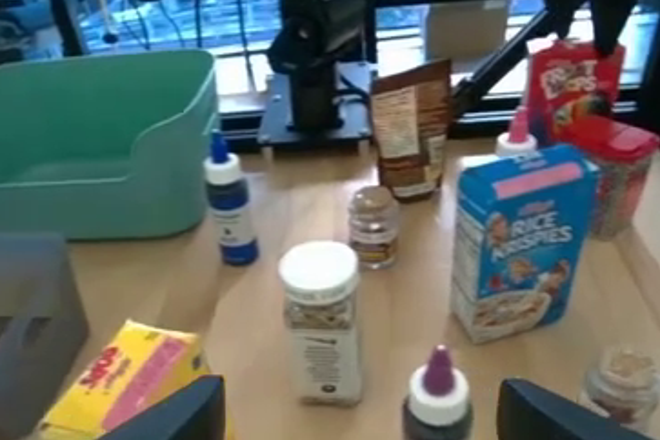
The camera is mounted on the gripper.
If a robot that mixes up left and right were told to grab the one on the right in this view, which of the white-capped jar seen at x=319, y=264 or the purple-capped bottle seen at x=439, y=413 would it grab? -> the white-capped jar
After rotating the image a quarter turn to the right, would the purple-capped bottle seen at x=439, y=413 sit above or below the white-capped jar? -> below
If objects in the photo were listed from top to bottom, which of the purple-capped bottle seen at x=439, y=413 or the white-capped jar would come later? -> the purple-capped bottle
